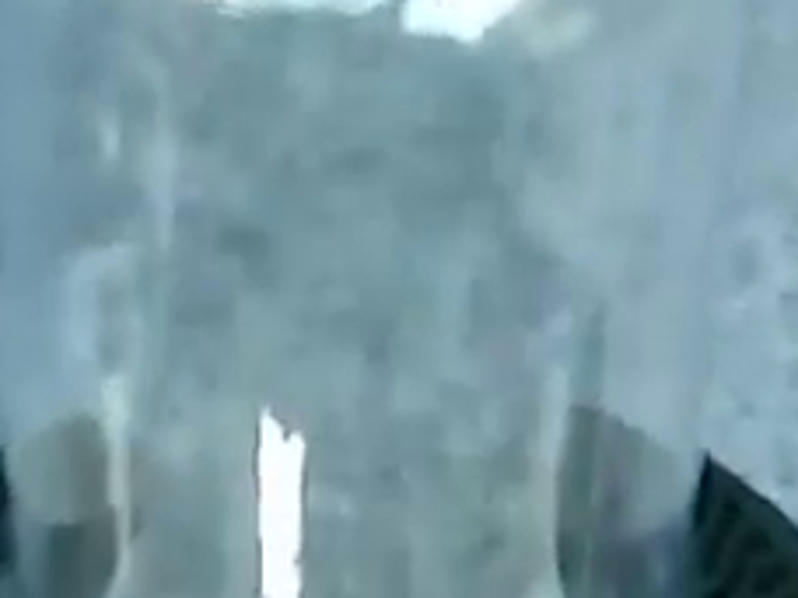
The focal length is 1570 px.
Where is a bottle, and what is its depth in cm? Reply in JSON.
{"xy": [369, 61], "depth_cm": 10.5}
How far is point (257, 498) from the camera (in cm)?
11.7
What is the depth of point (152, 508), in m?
0.117
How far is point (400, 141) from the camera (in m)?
0.107
